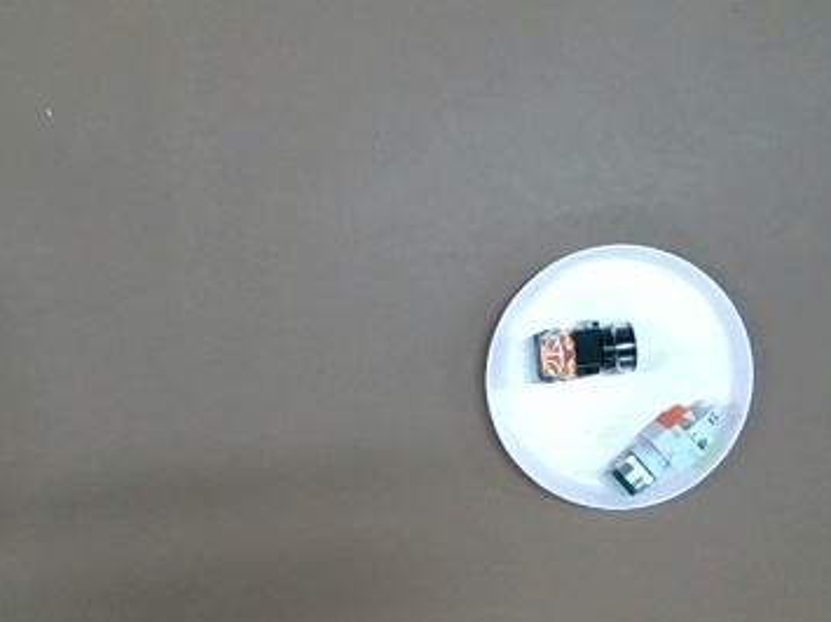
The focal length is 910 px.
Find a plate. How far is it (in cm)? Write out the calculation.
Location: (562, 431)
Edges: (485, 377), (752, 377)
Size in the image = 752 - 485 = 267 px
True size ~ 18.6 cm
Distance = focal length * true size / size in the image = 910 * 18.6 / 267 = 63.4 cm
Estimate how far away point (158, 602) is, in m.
0.669
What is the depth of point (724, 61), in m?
0.623
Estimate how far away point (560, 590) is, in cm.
65.9
